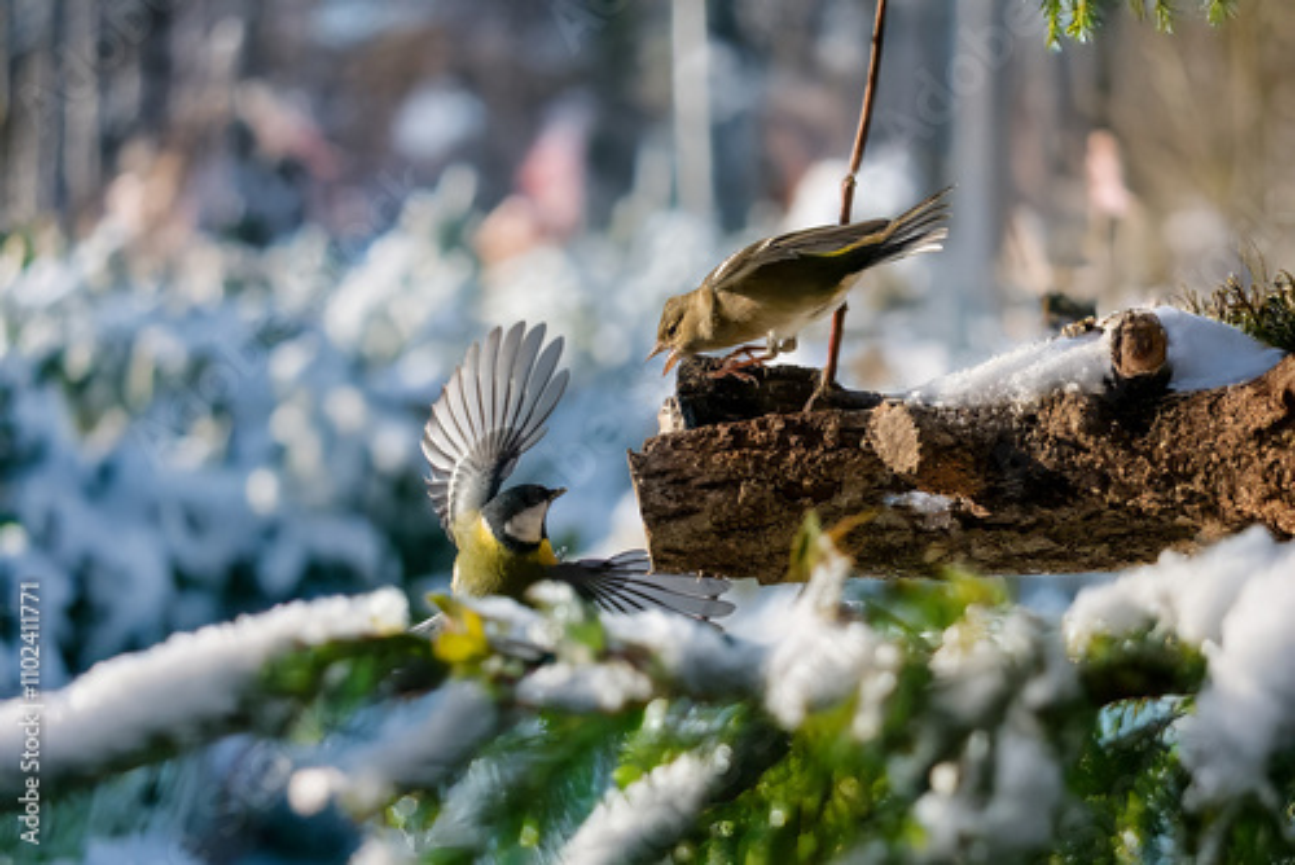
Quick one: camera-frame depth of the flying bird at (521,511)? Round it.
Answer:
Estimated at 100 cm.
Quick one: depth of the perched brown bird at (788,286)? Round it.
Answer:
Estimated at 91 cm.
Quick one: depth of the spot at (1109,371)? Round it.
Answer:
Estimated at 85 cm.
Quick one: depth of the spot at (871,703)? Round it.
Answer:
Estimated at 65 cm.
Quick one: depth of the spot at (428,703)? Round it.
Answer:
Estimated at 69 cm.
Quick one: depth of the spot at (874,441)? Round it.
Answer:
Estimated at 88 cm.
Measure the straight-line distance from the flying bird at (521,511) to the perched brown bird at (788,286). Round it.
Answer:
Estimated: 18 cm.
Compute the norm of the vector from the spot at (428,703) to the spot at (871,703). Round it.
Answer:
About 14 cm.
